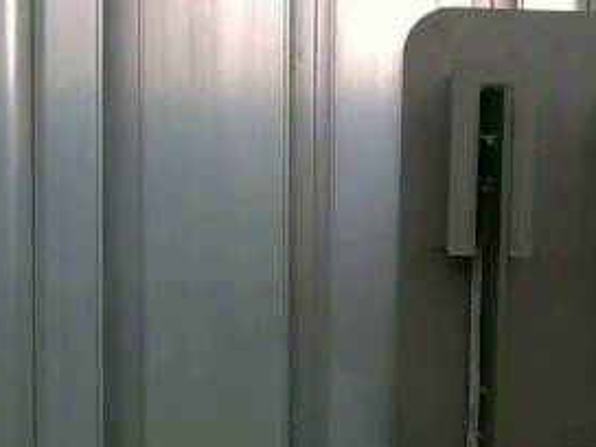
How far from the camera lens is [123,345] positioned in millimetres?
192

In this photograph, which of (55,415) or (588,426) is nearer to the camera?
(588,426)

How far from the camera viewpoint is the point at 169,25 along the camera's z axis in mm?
189

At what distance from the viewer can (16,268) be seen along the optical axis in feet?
0.637

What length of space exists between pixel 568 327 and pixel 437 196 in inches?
1.51

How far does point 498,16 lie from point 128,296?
9.8 cm

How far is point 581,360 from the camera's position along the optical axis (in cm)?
17.1

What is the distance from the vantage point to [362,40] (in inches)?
7.20

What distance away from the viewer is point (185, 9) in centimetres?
18.8

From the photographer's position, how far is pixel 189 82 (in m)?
0.188

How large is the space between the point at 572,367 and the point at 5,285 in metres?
0.121

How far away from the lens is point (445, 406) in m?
0.176

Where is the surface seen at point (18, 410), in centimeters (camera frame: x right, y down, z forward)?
(-5.9, 4.0, 19.5)

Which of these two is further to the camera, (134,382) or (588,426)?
(134,382)

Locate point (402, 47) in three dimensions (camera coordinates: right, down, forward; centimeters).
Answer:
(2.2, -3.7, 18.1)

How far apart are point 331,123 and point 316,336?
0.045 metres
